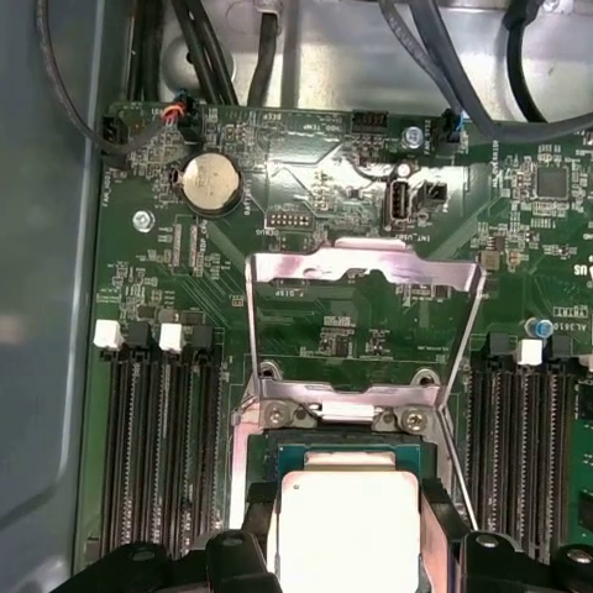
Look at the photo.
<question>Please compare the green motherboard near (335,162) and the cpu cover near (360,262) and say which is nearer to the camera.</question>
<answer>the cpu cover</answer>
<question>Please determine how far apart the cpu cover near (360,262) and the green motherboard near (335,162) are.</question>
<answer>approx. 6.7 cm</answer>
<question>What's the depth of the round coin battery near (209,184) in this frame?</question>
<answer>approx. 16.8 cm</answer>
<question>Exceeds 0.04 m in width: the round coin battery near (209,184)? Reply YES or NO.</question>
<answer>NO</answer>
